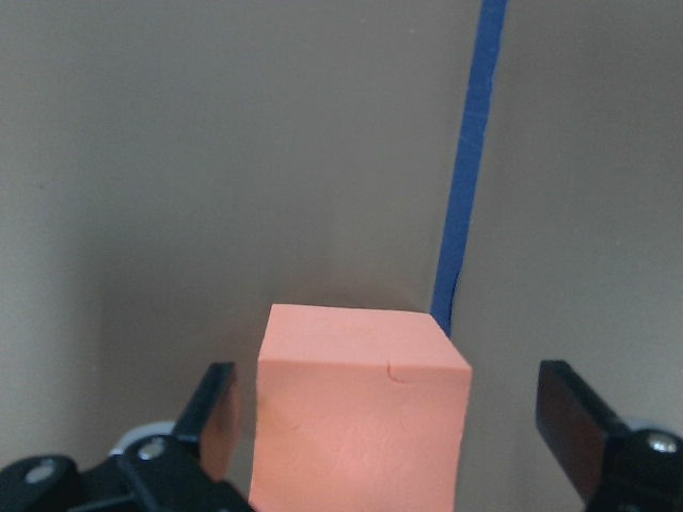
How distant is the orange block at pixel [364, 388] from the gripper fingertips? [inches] The gap is 0.8 inches.
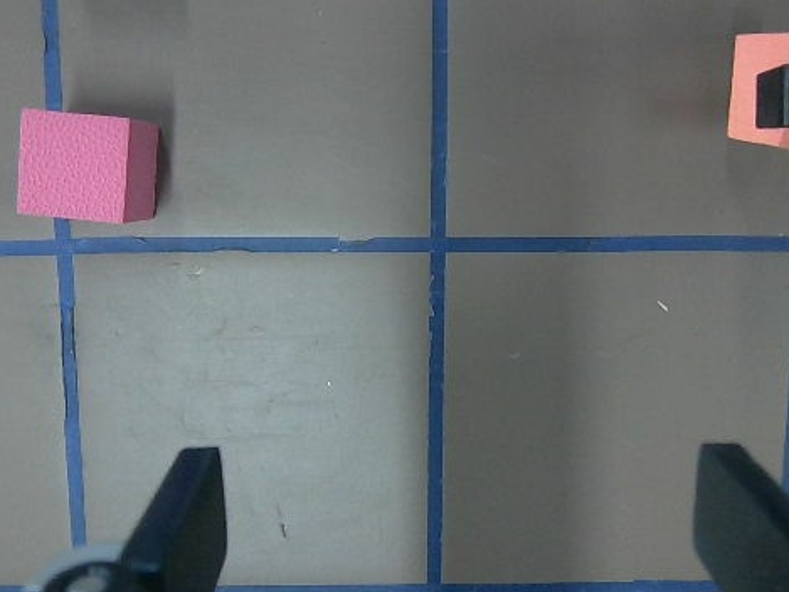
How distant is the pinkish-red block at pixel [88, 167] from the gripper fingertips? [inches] The gap is 13.8 inches.
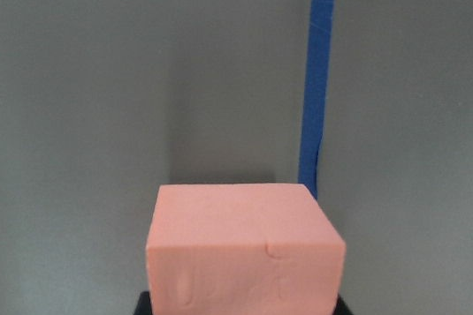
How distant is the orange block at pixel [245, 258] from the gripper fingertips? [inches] The gap is 1.9 inches.
